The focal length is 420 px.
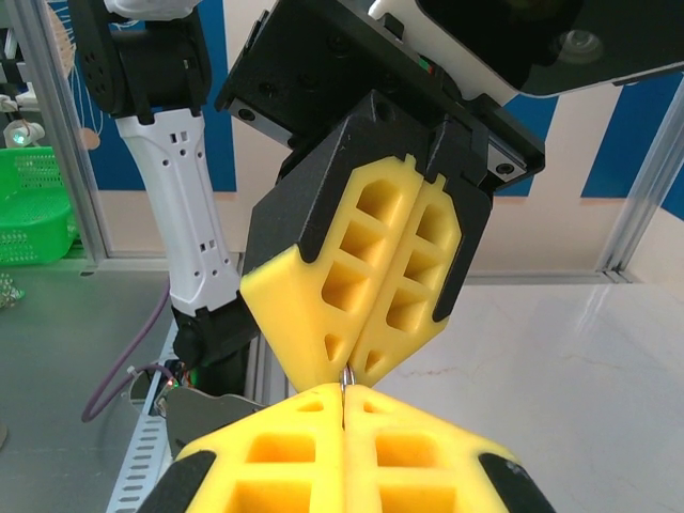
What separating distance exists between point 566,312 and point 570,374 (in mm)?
153

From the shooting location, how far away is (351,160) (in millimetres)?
100

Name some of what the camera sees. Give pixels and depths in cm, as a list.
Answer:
- green basket (32,203): 91.0 cm

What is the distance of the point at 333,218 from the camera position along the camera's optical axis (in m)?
0.099

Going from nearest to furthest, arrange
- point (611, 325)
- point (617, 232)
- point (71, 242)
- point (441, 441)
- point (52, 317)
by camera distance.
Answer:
point (441, 441) → point (52, 317) → point (611, 325) → point (71, 242) → point (617, 232)

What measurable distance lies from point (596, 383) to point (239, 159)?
2.070 ft

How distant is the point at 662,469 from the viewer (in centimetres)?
47.3

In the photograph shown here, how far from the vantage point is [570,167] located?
767mm

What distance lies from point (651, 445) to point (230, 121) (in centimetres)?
71.8

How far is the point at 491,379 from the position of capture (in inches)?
22.44

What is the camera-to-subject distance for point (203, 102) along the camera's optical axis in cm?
37.8

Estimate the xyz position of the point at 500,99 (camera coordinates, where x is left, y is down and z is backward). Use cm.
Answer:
(-5.1, -4.9, -13.1)

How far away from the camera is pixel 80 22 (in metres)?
0.318

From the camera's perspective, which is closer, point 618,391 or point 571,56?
point 571,56

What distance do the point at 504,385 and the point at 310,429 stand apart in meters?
0.562

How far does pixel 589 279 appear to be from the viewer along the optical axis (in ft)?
2.811

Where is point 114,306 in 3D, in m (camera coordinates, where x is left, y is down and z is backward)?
(0.349, 0.077, -0.647)

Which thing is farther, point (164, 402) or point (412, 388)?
point (412, 388)
